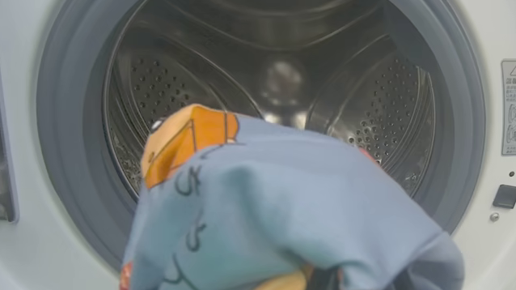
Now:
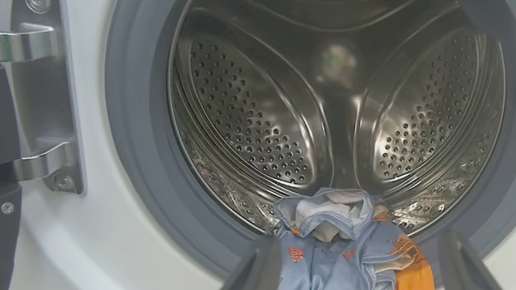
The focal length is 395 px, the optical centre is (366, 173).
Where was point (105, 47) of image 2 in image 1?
[36, 78]
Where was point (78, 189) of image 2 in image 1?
[9, 217]
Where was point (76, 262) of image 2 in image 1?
out of view
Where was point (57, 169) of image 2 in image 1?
out of view
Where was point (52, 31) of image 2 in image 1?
out of view
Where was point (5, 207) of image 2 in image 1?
out of view
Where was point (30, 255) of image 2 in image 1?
out of view
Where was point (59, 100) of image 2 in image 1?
out of view
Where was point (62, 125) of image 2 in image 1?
out of view
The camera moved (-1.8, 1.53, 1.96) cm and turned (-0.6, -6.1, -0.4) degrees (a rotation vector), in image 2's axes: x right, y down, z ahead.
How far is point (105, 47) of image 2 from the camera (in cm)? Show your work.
Same point in image 1: (36, 78)
Lens distortion: too large to triangulate
Depth by eye ≈ 24.2 cm
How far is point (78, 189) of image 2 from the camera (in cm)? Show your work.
Same point in image 1: (9, 217)
Lens distortion: too large to triangulate
Depth by eye ≈ 27.6 cm
